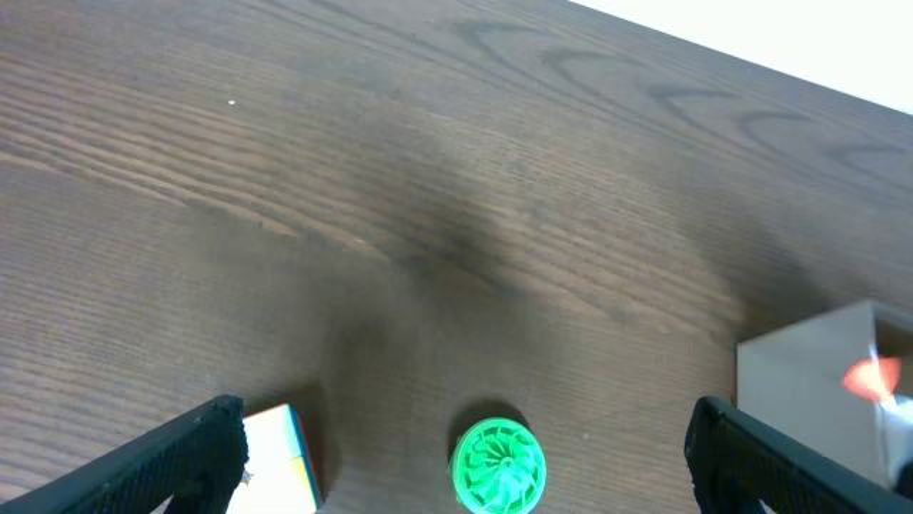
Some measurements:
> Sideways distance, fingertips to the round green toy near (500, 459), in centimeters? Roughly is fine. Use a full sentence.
Centering the tool tip on the round green toy near (500, 459) calls for a sideways translation of 2 cm right.
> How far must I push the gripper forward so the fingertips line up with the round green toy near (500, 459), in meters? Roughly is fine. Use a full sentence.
To be level with the round green toy near (500, 459), the gripper must still advance 0.11 m.
